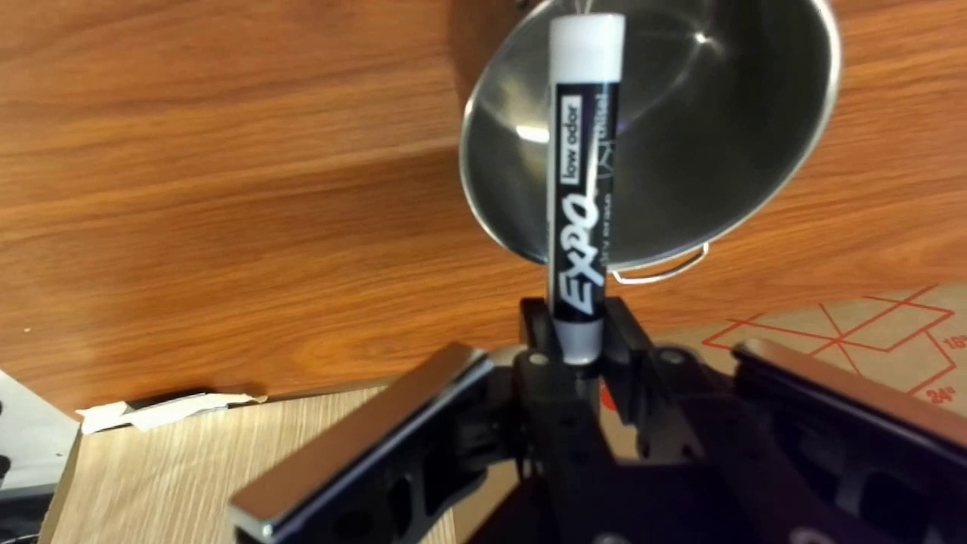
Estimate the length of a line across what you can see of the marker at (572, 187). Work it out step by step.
True size ≈ 1.6 cm
Endpoints: (547, 186), (612, 190)
Size in the image = √((612 - 547)² + (190 - 186)²) = 65 px
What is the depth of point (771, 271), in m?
0.299
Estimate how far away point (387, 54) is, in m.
0.176
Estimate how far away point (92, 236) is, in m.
0.216
